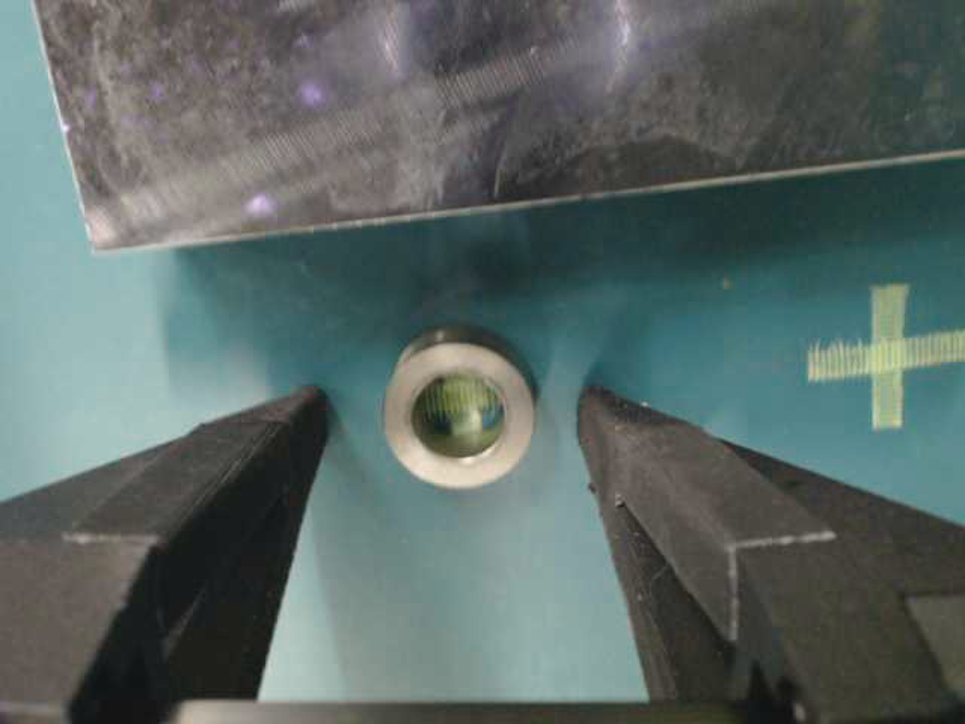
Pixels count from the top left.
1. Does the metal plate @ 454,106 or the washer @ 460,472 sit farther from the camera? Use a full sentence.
Between the metal plate @ 454,106 and the washer @ 460,472, the greater distance from the camera belongs to the washer.
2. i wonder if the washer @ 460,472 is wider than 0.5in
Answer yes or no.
yes
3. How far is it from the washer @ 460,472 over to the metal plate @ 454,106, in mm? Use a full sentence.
Between the washer @ 460,472 and the metal plate @ 454,106, the distance is 61mm.
